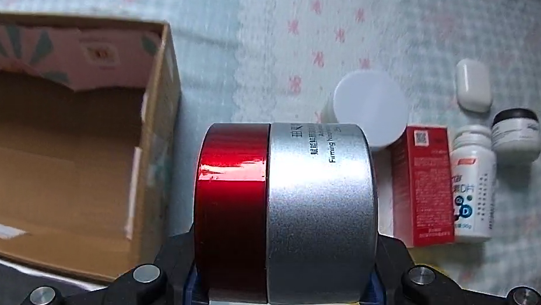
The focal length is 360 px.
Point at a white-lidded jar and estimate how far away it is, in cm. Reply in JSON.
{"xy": [367, 100], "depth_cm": 28.7}
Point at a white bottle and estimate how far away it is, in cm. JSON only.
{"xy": [471, 158], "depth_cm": 28.4}
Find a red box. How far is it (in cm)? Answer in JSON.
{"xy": [422, 200], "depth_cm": 26.6}
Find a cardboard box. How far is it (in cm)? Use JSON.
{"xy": [17, 139], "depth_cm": 26.0}
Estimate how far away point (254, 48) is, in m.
0.328
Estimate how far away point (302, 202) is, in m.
0.084
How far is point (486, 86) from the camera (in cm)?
33.7
